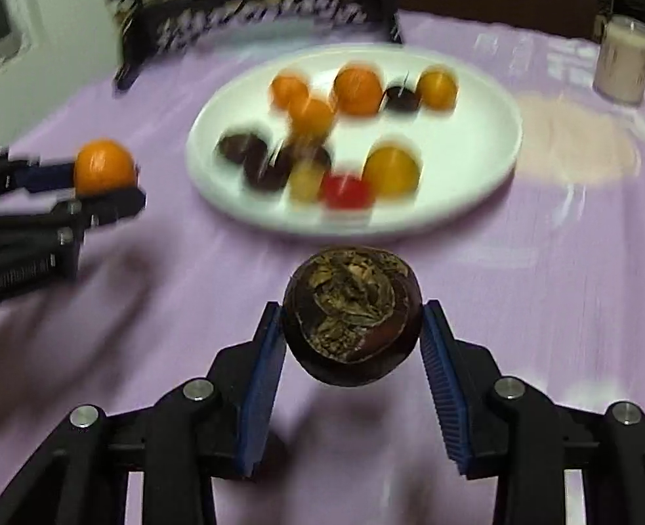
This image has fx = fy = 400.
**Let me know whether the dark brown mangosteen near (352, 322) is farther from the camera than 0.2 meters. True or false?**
False

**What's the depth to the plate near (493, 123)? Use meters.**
0.285 meters

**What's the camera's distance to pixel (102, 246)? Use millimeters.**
271 millimeters

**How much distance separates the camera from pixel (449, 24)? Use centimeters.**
49.4 centimeters

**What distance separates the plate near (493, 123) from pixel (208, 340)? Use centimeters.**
25.8 centimeters

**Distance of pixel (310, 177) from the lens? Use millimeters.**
251 millimeters

